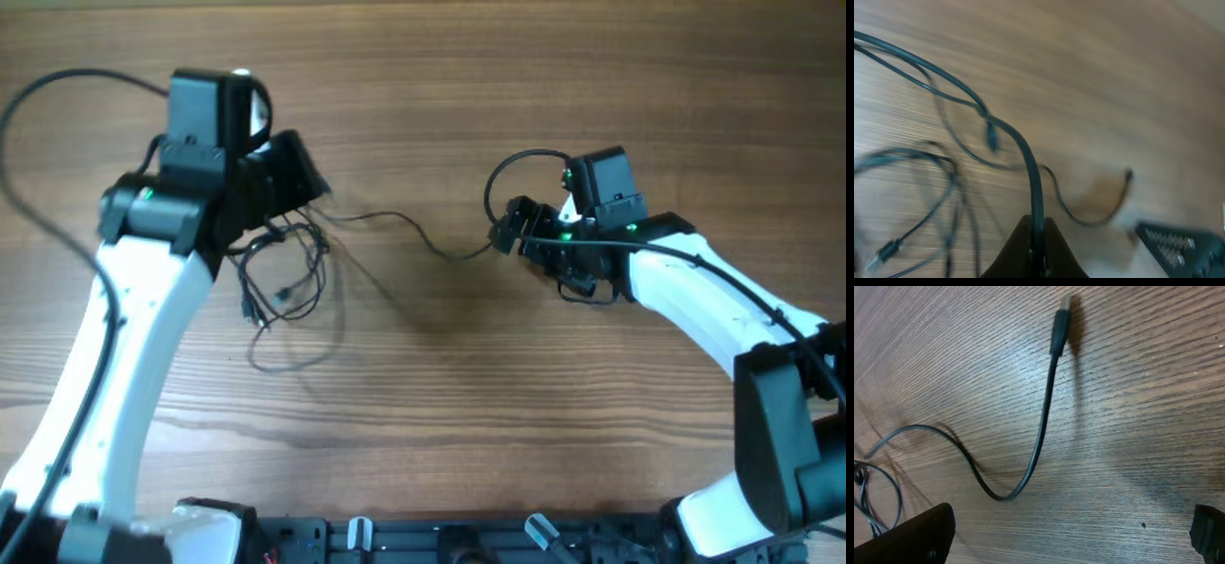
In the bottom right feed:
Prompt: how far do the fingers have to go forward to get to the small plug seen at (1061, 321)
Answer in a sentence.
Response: Along the gripper's pointing direction, the small plug seen at (1061, 321) lies ahead of the fingertips by 59 millimeters.

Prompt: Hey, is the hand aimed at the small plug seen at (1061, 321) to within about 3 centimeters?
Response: No.

